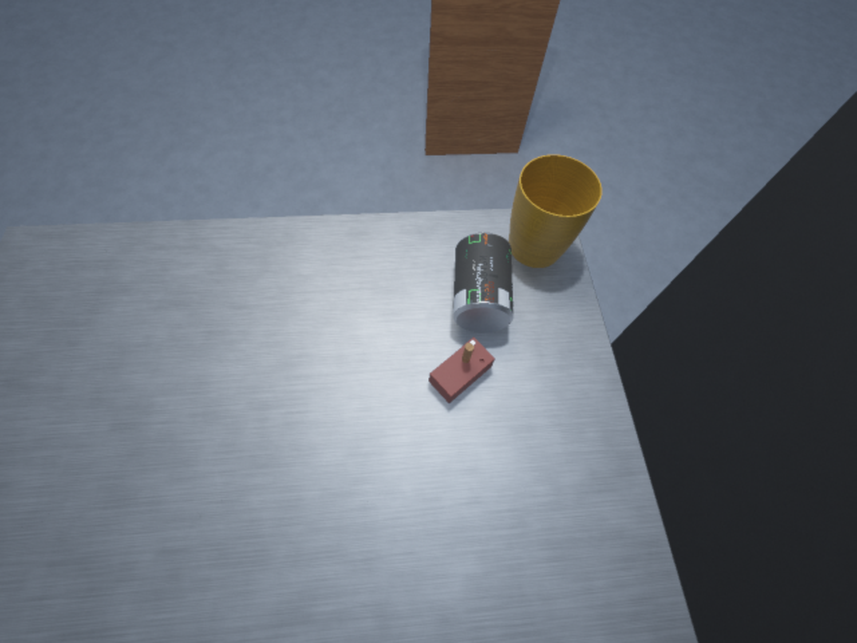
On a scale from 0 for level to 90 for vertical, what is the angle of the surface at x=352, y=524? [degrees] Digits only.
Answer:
0
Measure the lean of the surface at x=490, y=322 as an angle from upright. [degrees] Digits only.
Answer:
0
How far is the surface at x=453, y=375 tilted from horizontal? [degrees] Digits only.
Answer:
0
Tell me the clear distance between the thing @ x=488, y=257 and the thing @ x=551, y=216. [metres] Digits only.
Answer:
0.015
